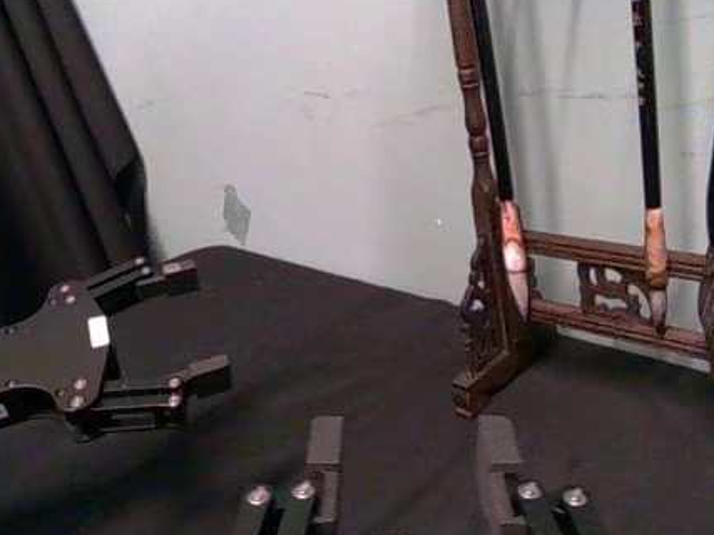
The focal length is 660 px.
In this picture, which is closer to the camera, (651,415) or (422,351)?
(651,415)

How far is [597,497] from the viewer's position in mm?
333

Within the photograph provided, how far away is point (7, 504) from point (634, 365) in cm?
41.6

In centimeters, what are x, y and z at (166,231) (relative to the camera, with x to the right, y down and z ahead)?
(-28.1, -5.4, 98.2)

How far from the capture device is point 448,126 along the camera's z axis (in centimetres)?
48.4

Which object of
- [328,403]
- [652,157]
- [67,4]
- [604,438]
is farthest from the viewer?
[67,4]

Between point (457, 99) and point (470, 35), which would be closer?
point (470, 35)

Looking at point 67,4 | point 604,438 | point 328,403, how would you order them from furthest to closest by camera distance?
point 67,4, point 328,403, point 604,438

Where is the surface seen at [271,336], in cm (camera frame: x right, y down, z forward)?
(-7.3, 6.0, 57.8)

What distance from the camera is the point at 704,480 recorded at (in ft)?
1.068

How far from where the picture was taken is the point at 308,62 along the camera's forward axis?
57.4 centimetres

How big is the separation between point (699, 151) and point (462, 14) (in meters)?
0.150

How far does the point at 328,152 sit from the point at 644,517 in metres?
0.402

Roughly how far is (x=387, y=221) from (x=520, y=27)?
22.7 cm

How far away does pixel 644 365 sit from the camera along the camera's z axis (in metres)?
0.417

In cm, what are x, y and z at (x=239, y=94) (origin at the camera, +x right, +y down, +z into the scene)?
(-12.0, -17.9, 67.5)

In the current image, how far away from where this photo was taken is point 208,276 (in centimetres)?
75.1

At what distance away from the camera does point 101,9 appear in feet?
2.701

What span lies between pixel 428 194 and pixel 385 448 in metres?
0.213

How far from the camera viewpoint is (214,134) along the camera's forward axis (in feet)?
2.459

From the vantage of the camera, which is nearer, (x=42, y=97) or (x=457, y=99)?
(x=457, y=99)

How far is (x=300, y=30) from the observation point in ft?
1.849

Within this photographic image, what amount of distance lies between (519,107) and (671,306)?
0.158 meters
